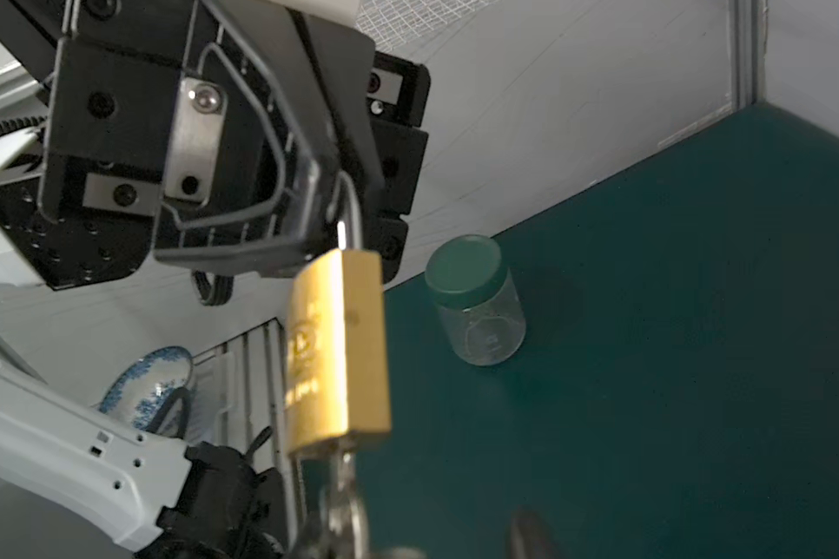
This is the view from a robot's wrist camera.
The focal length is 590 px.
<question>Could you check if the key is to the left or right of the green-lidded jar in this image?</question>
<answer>left</answer>
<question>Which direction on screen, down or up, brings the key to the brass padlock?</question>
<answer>up</answer>
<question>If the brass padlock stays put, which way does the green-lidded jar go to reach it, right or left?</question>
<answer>left</answer>
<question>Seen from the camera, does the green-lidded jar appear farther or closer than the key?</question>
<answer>farther</answer>
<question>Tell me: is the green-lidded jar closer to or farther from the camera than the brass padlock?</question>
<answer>farther</answer>
